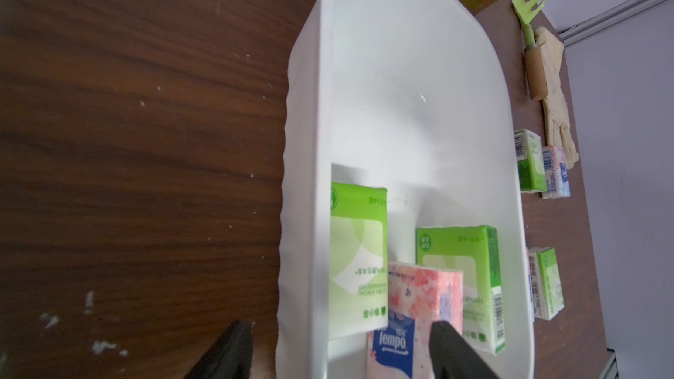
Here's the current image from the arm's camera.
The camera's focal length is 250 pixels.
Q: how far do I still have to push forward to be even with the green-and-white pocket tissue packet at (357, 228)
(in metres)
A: 0.047
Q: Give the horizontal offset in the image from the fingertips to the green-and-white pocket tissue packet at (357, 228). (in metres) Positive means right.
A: 0.006
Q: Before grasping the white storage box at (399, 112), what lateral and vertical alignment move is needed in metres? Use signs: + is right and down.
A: (0.045, -0.044)
